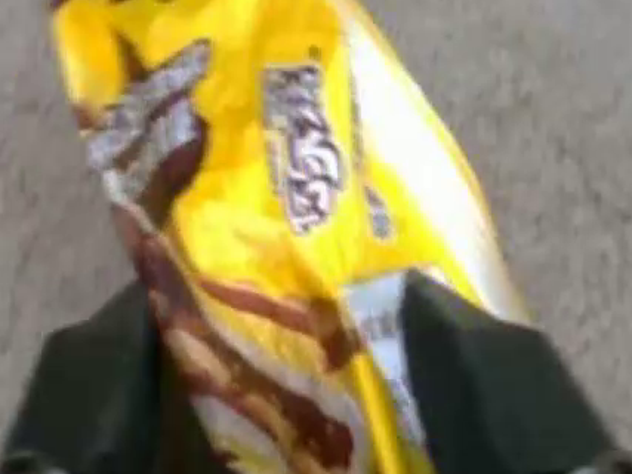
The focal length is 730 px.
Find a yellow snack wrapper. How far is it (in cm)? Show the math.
Pixel: (277, 168)
Edge pixels: (171, 355), (490, 222)
Size in the image = sqrt((490 - 171)^2 + (355 - 222)^2) = 346 px
True size ≈ 5.7 cm
Distance from the camera = focal length * true size / size in the image = 730 * 5.7 / 346 = 12.0 cm
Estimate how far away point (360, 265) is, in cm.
11.7
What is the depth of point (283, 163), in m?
0.122
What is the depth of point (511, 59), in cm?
18.5
